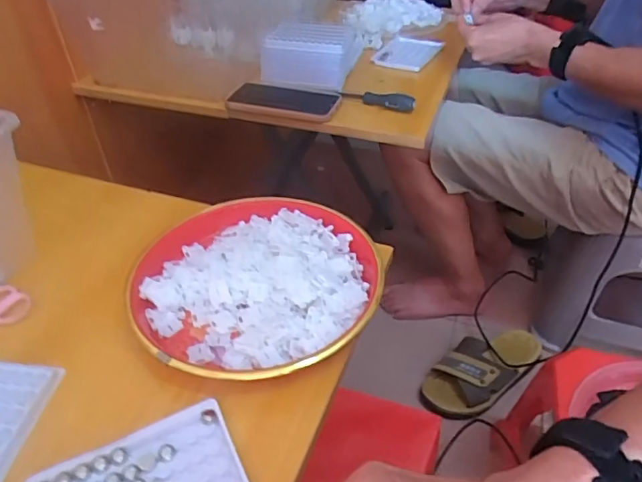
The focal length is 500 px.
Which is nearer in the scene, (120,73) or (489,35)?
(489,35)

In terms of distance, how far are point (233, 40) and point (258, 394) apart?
65.7 cm

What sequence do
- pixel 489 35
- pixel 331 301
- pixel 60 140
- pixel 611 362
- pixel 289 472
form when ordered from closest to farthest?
1. pixel 289 472
2. pixel 331 301
3. pixel 611 362
4. pixel 489 35
5. pixel 60 140

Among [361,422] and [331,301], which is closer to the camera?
[331,301]

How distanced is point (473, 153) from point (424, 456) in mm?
487

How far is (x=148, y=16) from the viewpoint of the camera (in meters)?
0.954

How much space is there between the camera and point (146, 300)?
43.4 centimetres

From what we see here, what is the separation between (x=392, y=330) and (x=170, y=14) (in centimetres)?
76.7

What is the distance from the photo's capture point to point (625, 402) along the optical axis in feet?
1.020

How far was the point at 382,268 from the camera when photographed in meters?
0.465

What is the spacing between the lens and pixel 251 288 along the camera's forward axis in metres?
0.439

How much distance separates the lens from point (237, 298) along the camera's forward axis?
1.436 ft

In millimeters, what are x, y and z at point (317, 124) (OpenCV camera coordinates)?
(-5, -164, 700)

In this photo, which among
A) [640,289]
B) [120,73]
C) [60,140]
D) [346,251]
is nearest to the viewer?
[346,251]

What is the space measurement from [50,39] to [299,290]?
61.7 centimetres

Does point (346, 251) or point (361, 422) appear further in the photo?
point (361, 422)

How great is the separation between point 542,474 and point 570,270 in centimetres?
90.7

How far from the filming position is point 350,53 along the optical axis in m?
0.846

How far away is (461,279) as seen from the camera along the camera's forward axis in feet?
3.301

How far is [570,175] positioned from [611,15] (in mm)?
235

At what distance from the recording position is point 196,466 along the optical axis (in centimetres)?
33.3

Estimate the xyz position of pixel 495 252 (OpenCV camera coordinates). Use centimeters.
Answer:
(42.1, 2.8, 120.1)

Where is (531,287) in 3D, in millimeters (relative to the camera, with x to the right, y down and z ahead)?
(469, 103, 1108)
